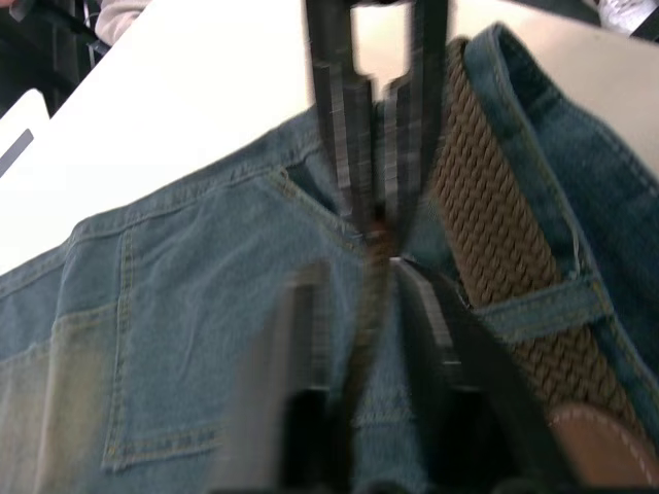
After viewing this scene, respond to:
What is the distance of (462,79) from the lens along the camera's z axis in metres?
0.168

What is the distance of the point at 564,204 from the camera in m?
0.141

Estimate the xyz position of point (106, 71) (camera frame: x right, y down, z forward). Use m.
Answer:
(-0.232, -0.182, 0.427)

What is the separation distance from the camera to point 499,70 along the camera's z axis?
161 millimetres

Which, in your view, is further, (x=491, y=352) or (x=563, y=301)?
(x=563, y=301)

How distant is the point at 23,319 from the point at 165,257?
0.146 metres

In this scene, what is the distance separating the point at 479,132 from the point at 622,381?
0.099m

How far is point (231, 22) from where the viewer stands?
1.133ft

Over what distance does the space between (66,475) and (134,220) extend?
0.516 ft

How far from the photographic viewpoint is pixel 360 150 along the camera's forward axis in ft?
0.349

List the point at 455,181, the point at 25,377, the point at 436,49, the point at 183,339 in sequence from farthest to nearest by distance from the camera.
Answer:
the point at 25,377 > the point at 183,339 > the point at 455,181 > the point at 436,49

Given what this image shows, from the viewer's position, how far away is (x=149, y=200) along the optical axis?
286mm

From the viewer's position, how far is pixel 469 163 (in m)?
0.160

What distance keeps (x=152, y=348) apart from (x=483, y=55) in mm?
226

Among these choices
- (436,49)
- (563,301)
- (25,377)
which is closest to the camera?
(436,49)

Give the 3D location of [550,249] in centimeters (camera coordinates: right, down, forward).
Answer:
(7.7, 0.2, 13.9)

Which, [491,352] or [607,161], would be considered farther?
[607,161]

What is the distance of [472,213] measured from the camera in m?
0.155

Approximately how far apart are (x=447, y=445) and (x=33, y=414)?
0.296 metres

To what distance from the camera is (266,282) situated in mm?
215

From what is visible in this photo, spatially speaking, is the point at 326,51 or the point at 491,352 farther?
the point at 326,51

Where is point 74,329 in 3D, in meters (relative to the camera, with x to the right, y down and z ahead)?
(-0.165, 0.057, 0.265)
